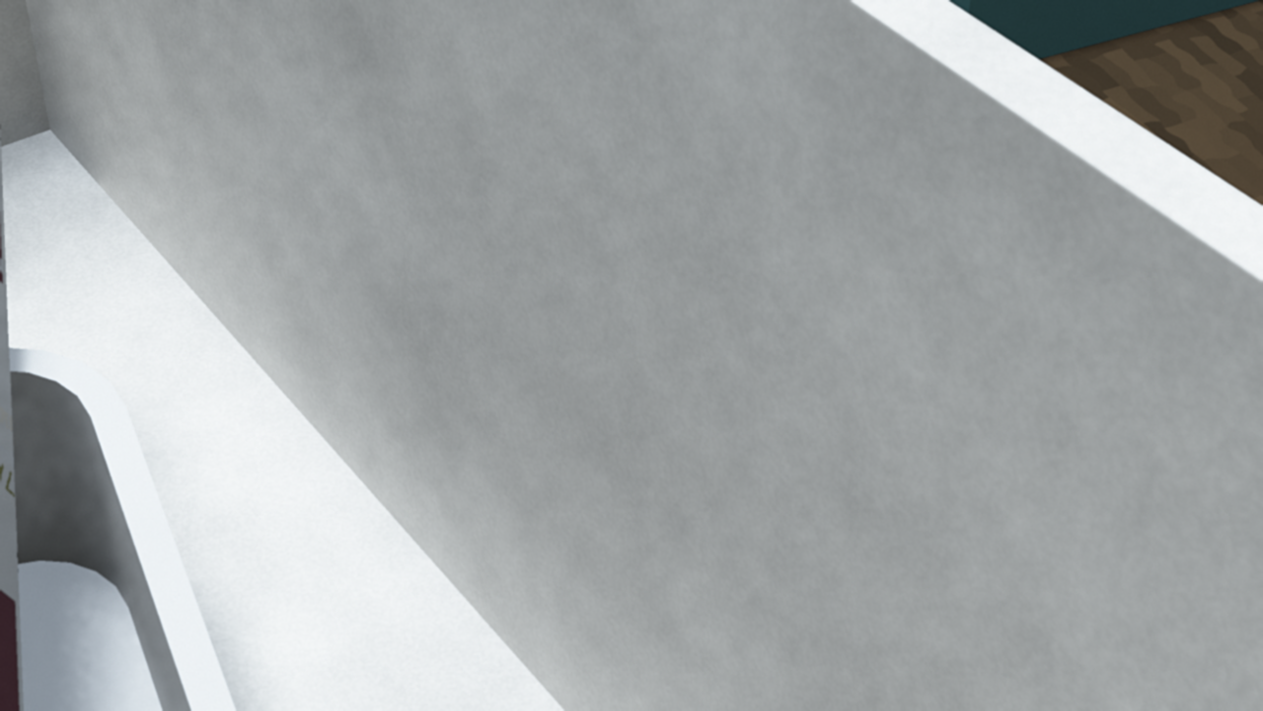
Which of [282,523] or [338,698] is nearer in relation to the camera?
[338,698]

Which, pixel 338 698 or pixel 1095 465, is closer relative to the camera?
pixel 1095 465

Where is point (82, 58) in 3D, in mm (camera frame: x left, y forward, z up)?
(116, 442, 62)

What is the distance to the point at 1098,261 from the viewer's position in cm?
20.3

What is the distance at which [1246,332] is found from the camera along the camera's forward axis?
0.623 feet

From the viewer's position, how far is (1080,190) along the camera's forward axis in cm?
20.1

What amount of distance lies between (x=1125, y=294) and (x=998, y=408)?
2.7 centimetres

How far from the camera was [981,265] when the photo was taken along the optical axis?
0.715 feet

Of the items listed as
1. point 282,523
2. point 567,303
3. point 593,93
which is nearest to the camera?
point 593,93

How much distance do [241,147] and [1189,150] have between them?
4.258 ft

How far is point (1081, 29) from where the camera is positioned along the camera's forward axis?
166.2cm

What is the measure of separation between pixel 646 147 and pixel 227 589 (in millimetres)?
152

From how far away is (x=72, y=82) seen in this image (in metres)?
0.454

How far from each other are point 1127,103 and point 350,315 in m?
1.340

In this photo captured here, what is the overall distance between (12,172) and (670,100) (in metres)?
0.258

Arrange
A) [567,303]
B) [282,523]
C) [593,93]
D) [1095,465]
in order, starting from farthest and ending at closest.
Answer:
1. [282,523]
2. [567,303]
3. [593,93]
4. [1095,465]

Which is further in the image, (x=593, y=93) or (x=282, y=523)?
(x=282, y=523)

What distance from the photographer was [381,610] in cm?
37.5

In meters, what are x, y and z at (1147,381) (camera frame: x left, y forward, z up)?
(-0.050, 0.204, -0.003)

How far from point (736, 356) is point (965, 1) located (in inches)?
54.16

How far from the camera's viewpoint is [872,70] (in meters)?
0.221

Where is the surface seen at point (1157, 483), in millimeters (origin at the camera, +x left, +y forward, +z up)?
(-52, 208, -13)

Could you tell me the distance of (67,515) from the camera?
369 millimetres
